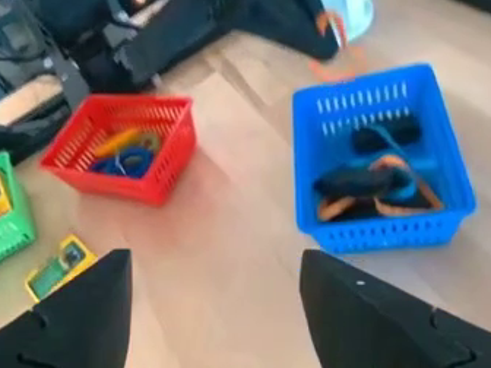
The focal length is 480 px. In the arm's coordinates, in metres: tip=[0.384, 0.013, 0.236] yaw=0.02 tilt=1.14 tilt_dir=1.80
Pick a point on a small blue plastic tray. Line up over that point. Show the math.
Small blue plastic tray: at (336, 107)
Spot straight below the gripper: below the picture
Gap right in the picture ~ 0.051 m
Gap up in the picture ~ 0.282 m
Picture right, in the arm's axes = (cos(yaw), sin(yaw)) = (cos(0.02), sin(0.02)) = (1.000, 0.020)
Picture up, in the arm's axes = (-sin(yaw), cos(yaw)) = (-0.020, 1.000)
Move = gap right * picture right + gap up * picture up = 0.051 * (1.000, 0.020) + 0.282 * (-0.020, 1.000) = (0.045, 0.283) m
Target = tip + move = (0.384, 0.013) + (0.045, 0.283) = (0.429, 0.296) m
Distance to move = sqrt(0.045**2 + 0.283**2) = 0.287 m
Lined up already (within 0.02 m)? 0.287 >= 0.02, so no
